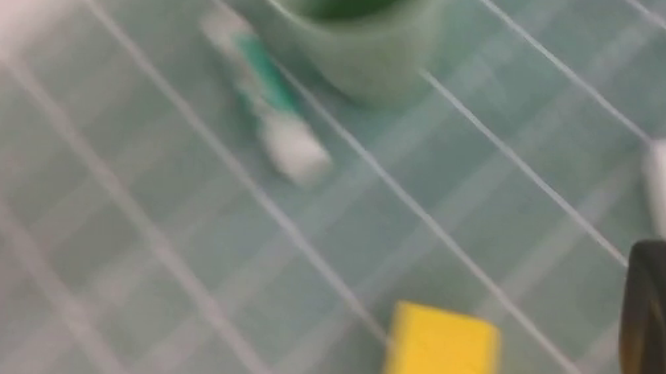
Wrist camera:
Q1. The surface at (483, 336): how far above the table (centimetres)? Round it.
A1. about 4 centimeters

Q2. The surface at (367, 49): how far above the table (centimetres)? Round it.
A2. about 8 centimeters

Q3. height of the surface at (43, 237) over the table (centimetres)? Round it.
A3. about 0 centimeters

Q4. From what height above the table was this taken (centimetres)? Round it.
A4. about 35 centimeters

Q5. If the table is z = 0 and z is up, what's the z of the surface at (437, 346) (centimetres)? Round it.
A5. about 4 centimeters

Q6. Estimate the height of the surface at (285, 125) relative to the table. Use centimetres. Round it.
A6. about 2 centimeters

